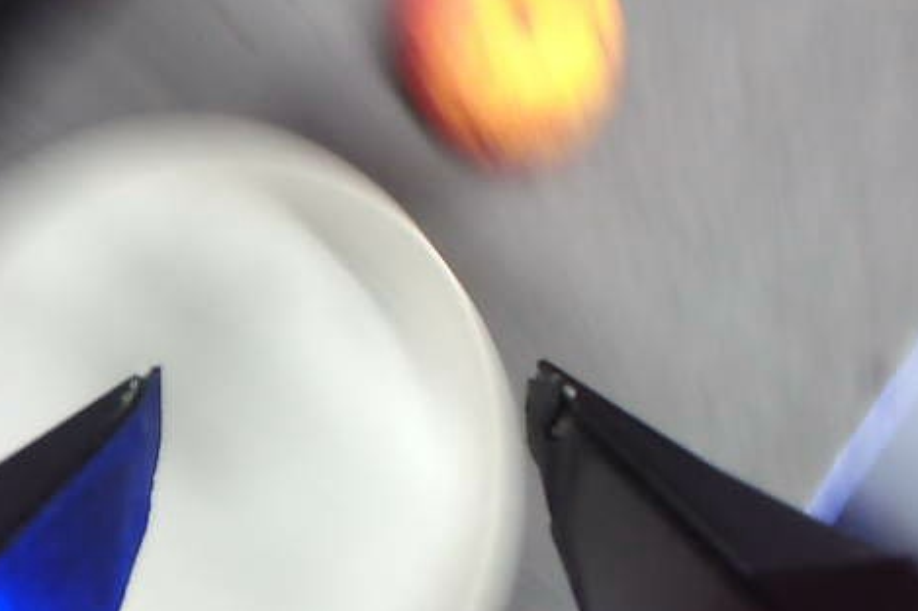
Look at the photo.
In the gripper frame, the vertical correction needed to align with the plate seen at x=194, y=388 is 8.8 centimetres down.
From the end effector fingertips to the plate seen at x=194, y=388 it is 17.7 centimetres.
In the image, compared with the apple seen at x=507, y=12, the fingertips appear lower.
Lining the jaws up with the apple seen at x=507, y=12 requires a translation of 5.3 centimetres right and 3.1 centimetres up.
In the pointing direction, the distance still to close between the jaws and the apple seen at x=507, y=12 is 18.5 centimetres.
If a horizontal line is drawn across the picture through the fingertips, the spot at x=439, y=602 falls below it.
